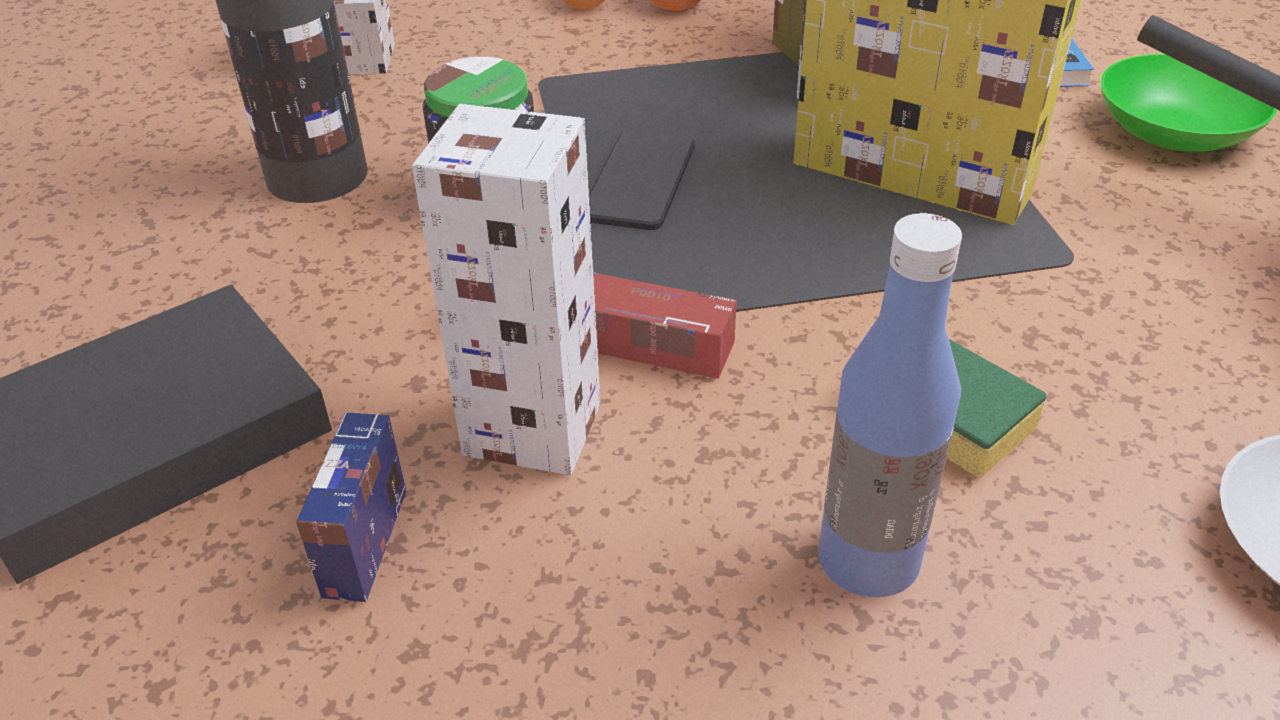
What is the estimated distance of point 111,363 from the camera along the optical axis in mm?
752

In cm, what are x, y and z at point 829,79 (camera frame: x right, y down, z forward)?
(15.5, -22.9, 92.5)

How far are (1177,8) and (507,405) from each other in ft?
3.075

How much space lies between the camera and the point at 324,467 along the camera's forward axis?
63.6 cm

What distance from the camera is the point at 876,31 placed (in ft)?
2.883

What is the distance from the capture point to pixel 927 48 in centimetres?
86.5

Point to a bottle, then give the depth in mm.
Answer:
(894, 420), 555 mm

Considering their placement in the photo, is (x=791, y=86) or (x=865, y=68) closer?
(x=865, y=68)

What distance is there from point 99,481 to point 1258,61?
1102 millimetres

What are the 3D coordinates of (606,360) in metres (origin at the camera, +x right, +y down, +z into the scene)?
(-0.024, 0.000, 0.804)

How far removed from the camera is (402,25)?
1223 mm

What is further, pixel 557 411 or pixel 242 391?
pixel 242 391

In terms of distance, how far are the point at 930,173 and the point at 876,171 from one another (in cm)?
4.7

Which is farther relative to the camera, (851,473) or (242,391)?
(242,391)

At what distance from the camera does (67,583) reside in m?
0.664

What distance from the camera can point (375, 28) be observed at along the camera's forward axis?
1.106 meters

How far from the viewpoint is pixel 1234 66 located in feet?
2.779

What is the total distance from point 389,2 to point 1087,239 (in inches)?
31.28
